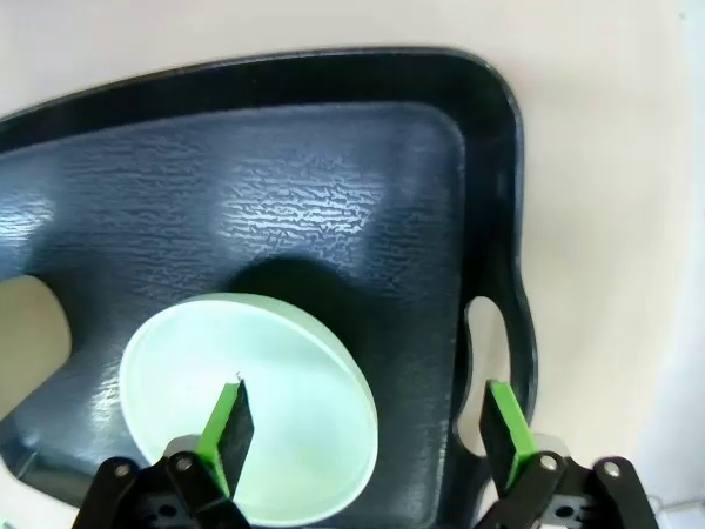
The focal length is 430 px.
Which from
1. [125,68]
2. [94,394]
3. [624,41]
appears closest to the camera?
[624,41]

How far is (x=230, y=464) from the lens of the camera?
10.8 centimetres

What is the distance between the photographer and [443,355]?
202 mm

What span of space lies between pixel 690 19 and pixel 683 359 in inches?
7.38

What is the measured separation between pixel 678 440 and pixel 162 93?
1.165ft

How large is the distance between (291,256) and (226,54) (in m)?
0.101

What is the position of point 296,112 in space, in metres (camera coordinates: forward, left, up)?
(0.180, 0.025, 0.067)

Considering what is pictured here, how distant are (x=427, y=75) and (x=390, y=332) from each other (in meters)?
0.117

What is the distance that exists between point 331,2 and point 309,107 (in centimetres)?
4.9

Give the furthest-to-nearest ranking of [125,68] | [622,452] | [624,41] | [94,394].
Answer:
[94,394]
[622,452]
[125,68]
[624,41]

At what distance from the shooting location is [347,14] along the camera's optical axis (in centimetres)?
16.3

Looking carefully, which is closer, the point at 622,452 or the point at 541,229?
the point at 541,229

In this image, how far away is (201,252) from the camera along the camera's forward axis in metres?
0.203

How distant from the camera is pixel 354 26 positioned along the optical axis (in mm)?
164

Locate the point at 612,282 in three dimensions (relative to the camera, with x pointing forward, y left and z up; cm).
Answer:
(18.3, -12.8, -0.9)

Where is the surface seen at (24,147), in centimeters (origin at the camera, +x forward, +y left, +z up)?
(20.0, 20.2, 7.2)

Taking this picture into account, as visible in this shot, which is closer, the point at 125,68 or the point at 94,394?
the point at 125,68

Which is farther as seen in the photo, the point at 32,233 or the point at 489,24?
the point at 32,233

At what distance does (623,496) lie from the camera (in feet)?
0.242

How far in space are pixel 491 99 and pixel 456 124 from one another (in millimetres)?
24

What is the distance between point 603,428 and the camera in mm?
205

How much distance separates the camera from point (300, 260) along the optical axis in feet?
0.650

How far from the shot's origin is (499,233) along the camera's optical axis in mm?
165
